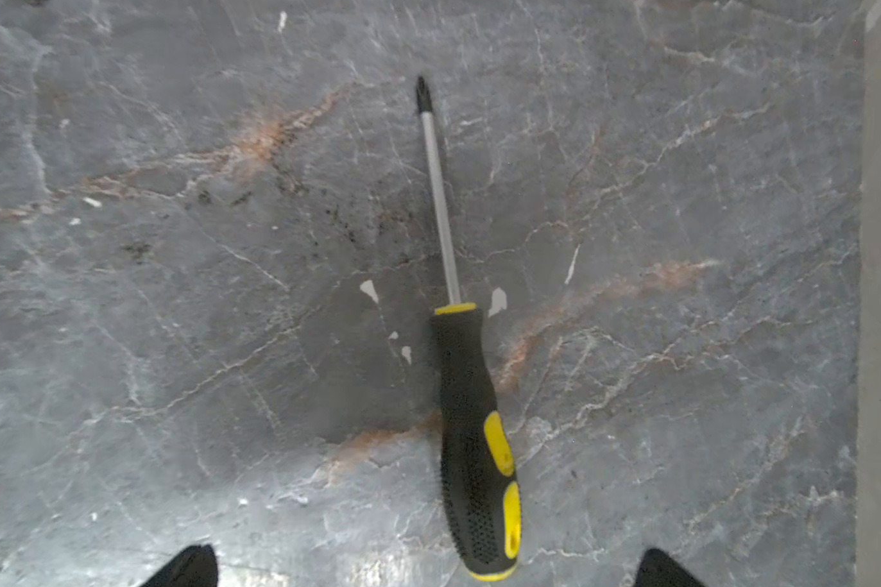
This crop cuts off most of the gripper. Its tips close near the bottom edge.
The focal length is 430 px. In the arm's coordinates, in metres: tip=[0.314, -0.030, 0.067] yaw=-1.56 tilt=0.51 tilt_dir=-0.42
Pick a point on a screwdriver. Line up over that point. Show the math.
Screwdriver: pixel (475, 457)
Going straight down, the gripper lands at: (384, 472)
Gap right in the image ≈ 0.026 m
Gap up in the image ≈ 0.009 m
Image right, in the arm's axes = (cos(yaw), sin(yaw)) = (cos(-1.56), sin(-1.56)) = (0.011, -1.000)
Image up, in the arm's axes = (-sin(yaw), cos(yaw)) = (1.000, 0.011)
Move = gap right × image right + gap up × image up = 0.026 × (0.011, -1.000) + 0.009 × (1.000, 0.011) = (0.009, -0.026) m
Target = tip + move = (0.314, -0.030) + (0.009, -0.026) = (0.323, -0.056) m
Length of the move = √(0.009² + (-0.026)²) = 0.028 m
Lined up already (within 0.02 m)? 0.028 ≥ 0.02, so no
